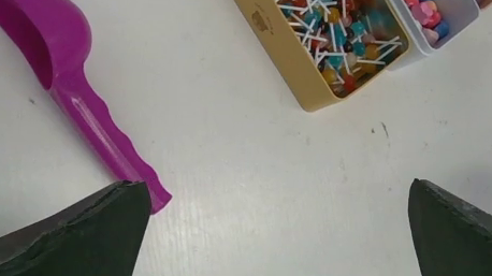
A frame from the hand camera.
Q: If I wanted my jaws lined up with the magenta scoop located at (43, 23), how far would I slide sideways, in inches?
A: Around 5.8 in left.
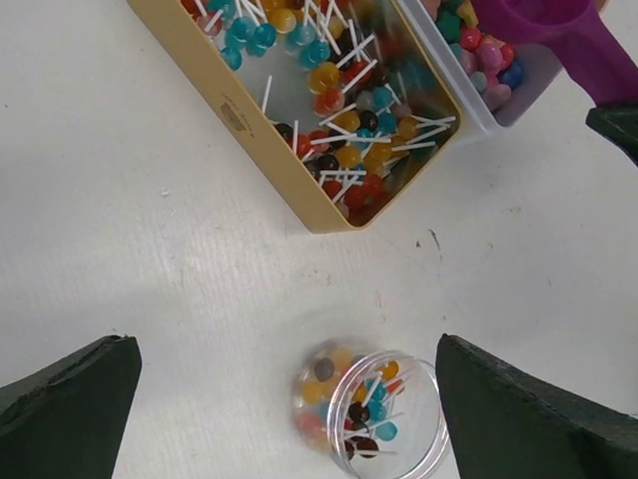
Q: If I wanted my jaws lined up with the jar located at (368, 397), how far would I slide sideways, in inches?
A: Around 2.1 in right.
